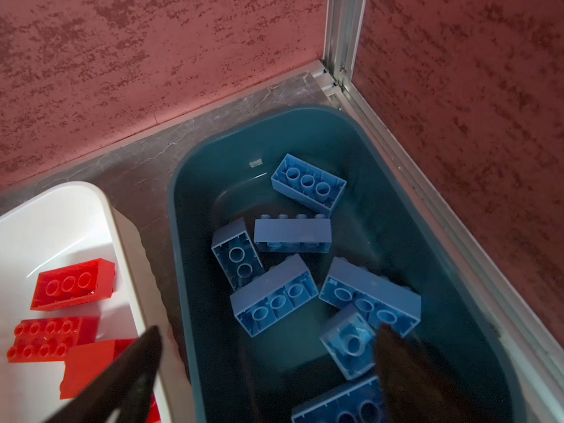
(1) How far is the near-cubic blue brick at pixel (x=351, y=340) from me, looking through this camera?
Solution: 17.3 centimeters
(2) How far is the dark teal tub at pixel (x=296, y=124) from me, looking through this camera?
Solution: 21.7 centimeters
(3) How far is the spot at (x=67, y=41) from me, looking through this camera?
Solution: 21.6 centimeters
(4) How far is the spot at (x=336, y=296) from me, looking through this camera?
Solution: 18.5 centimeters
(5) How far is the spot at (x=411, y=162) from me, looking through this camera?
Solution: 31.3 centimeters
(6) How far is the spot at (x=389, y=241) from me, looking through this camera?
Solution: 19.8 centimeters
